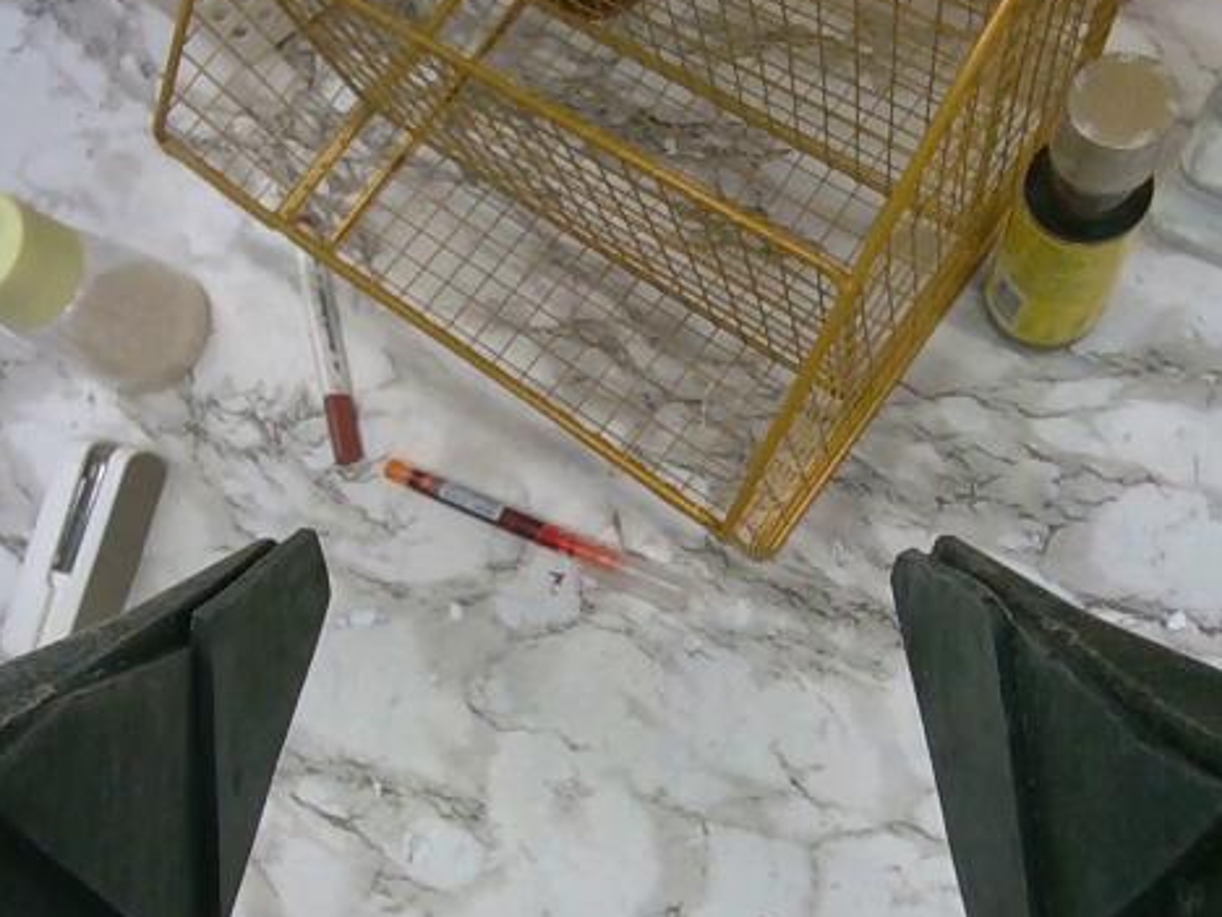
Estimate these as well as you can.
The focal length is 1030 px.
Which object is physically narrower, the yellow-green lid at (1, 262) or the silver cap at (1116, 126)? the silver cap
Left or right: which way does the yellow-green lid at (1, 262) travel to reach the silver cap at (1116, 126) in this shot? right
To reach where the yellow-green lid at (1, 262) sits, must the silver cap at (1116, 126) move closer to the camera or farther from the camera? farther
